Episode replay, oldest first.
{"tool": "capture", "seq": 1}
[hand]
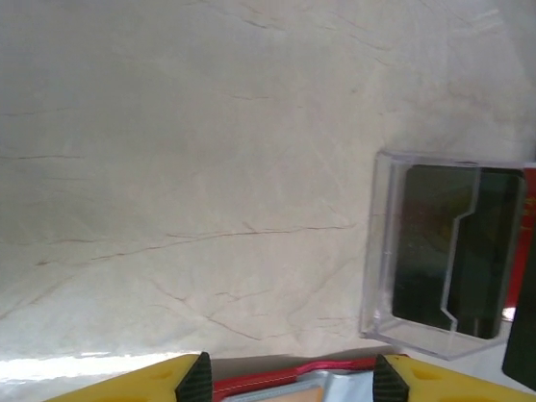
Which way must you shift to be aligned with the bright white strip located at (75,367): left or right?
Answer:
left
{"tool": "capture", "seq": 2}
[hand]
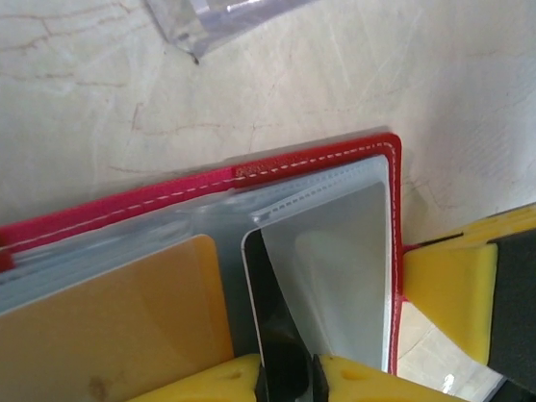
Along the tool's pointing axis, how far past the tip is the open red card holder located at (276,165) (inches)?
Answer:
roughly 0.8 inches
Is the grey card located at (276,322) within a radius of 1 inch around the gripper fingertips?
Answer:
yes
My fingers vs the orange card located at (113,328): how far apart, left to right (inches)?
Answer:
1.2 inches left
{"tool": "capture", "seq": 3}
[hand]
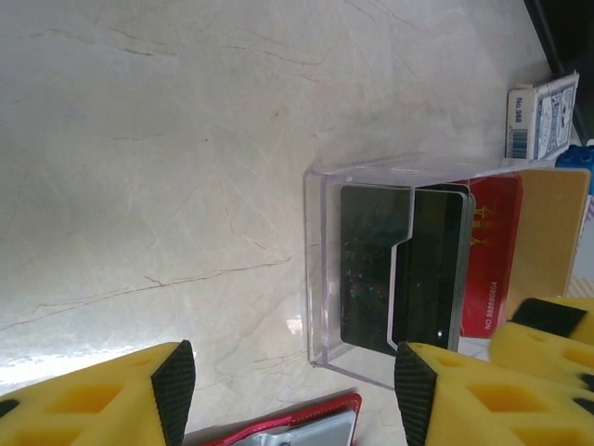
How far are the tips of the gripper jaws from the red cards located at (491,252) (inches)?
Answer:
roughly 5.1 inches
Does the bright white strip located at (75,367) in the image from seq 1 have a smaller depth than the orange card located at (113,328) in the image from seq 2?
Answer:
no
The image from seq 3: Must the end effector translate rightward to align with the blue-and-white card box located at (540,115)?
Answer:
yes
